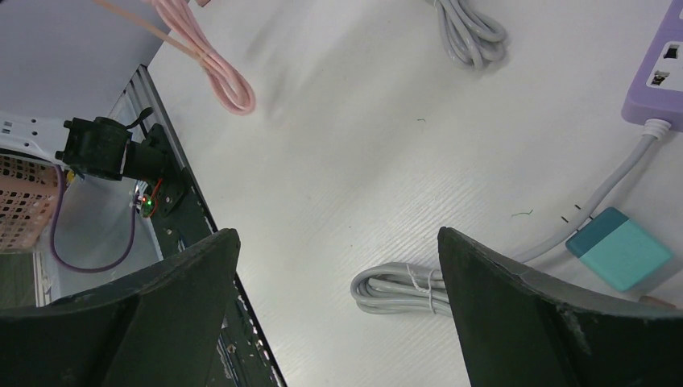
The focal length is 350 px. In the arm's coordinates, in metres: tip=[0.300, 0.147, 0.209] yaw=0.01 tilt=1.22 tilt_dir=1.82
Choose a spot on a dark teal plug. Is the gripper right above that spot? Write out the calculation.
Dark teal plug: pixel (615, 247)
Spot straight below the gripper: (457, 262)
Offset right in the picture ≈ 0.113 m
Offset up in the picture ≈ 0.003 m
Picture right, in the arm's axes = (cos(yaw), sin(yaw)) = (cos(0.01), sin(0.01)) = (1.000, 0.010)
Picture up, in the arm's axes = (-sin(yaw), cos(yaw)) = (-0.010, 1.000)
Move = offset right × picture right + offset up × picture up = 0.113 × (1.000, 0.010) + 0.003 × (-0.010, 1.000) = (0.113, 0.004) m
Target = tip + move = (0.300, 0.147) + (0.113, 0.004) = (0.413, 0.151) m
Distance to move = √(0.113² + 0.004²) = 0.113 m
Lined up (within 0.02 m)? 0.113 ≥ 0.02, so no
